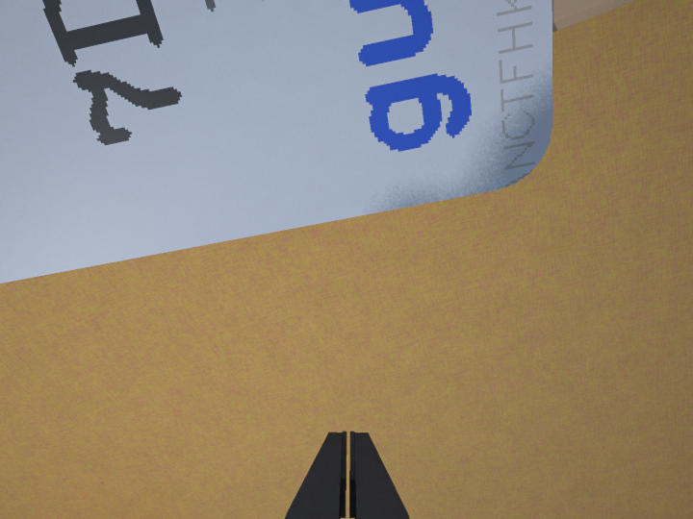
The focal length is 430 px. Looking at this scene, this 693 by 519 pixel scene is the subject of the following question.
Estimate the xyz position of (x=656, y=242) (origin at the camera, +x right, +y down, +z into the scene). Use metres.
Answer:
(0.669, -0.036, 0.936)

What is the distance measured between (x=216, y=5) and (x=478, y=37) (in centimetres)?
5.5

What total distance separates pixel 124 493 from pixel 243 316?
0.700 m

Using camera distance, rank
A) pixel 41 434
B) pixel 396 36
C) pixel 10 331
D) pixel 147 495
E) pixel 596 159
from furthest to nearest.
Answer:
pixel 147 495
pixel 41 434
pixel 10 331
pixel 596 159
pixel 396 36

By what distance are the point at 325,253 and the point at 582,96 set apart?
58.5 centimetres

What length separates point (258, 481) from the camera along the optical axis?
1216mm

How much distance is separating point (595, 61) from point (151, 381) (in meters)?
1.184

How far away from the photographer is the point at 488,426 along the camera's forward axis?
44.88 inches

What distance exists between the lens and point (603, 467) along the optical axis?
1.202 m

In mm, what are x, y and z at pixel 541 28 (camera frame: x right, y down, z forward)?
(41, -48, 90)

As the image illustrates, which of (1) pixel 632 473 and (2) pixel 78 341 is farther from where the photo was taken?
(1) pixel 632 473

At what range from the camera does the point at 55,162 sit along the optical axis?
0.101 meters

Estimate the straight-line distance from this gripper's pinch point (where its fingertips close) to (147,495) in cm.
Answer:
140.7

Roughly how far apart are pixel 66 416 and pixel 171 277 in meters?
0.520

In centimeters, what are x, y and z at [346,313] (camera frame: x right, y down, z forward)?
(0.1, 12.6, 100.2)

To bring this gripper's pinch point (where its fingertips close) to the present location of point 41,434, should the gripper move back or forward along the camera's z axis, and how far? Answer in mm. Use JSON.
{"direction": "forward", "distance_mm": 1033}

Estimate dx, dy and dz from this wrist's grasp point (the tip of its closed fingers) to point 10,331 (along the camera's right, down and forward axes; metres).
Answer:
(-0.789, 0.119, 0.905)

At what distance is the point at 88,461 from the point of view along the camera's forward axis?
1.184 metres

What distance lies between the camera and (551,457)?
1185 millimetres

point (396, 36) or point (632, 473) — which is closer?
point (396, 36)

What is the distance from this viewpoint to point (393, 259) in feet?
3.113

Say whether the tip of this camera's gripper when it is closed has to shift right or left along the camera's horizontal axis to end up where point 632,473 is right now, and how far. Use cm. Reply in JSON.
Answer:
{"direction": "right", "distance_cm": 79.9}

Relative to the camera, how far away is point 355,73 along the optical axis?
0.093m

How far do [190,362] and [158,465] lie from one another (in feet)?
1.211

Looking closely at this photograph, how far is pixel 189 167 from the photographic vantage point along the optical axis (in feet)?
0.332

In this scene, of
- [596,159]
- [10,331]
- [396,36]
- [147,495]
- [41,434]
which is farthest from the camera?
[147,495]
